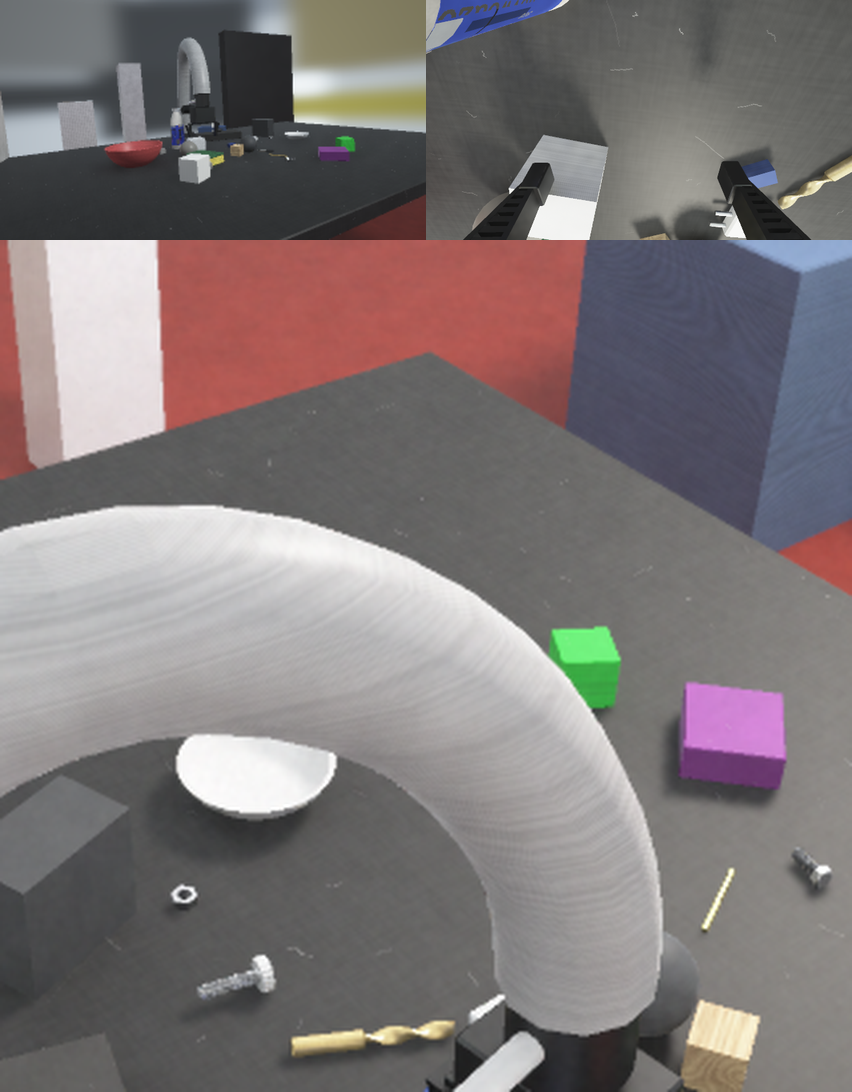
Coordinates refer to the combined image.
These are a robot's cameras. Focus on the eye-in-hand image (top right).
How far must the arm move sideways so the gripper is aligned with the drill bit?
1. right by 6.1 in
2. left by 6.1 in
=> 1. right by 6.1 in
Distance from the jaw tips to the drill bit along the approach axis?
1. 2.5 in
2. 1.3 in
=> 2. 1.3 in
